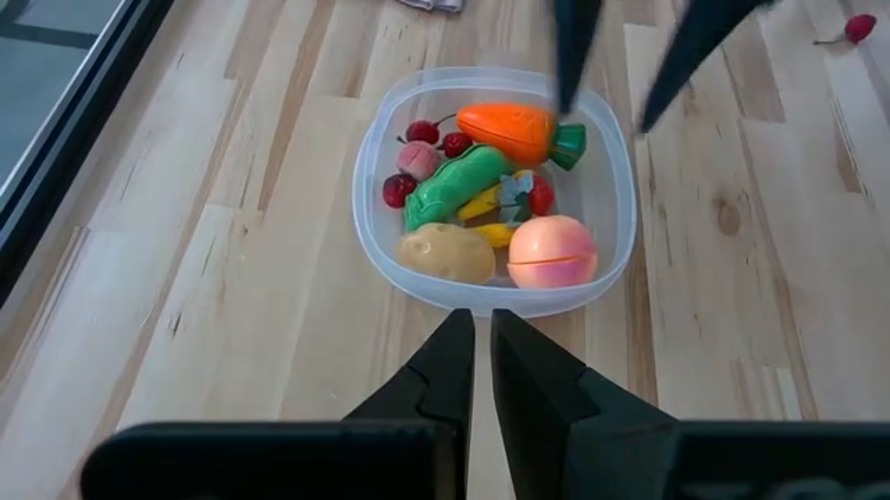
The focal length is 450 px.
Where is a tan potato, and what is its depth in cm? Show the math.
Location: (447, 250)
Edge pixels: (402, 240), (493, 263)
Apparent size = √((493 − 402)² + (263 − 240)²) = 94 px
Actual size ≈ 6.0 cm
Depth = focal length × actual size ÷ apparent size = 450 × 6.0 ÷ 94 = 28.7 cm
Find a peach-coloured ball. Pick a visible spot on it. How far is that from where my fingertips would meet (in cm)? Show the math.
Where the fingertips would meet: pixel (490, 333), depth ≈ 11.0 cm
Peach-coloured ball: pixel (419, 159), depth ≈ 30.5 cm
Forward = object depth − fingertip depth = 30.5 − 11.0 = 19.5 cm
Right of the fingertips ≈ -3.0 cm
Down from the fingertips ≈ -8.4 cm
Total distance = √(forward² + right² + down²) = √(19.5² + (-3.0)² + (-8.4)²) = 21.4 cm
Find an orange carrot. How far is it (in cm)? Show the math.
Location: (515, 127)
Edge pixels: (457, 126), (584, 142)
Apparent size = √((584 − 457)² + (142 − 126)²) = 128 px
Actual size ≈ 8.9 cm
Depth = focal length × actual size ÷ apparent size = 450 × 8.9 ÷ 128 = 31.3 cm
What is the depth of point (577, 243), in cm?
27.2
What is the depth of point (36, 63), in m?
1.33
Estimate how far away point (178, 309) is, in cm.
28.3
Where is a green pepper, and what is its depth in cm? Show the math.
Location: (467, 174)
Edge pixels: (405, 221), (499, 152)
Apparent size = √((499 − 405)² + (221 − 152)²) = 117 px
Actual size ≈ 7.9 cm
Depth = focal length × actual size ÷ apparent size = 450 × 7.9 ÷ 117 = 30.4 cm
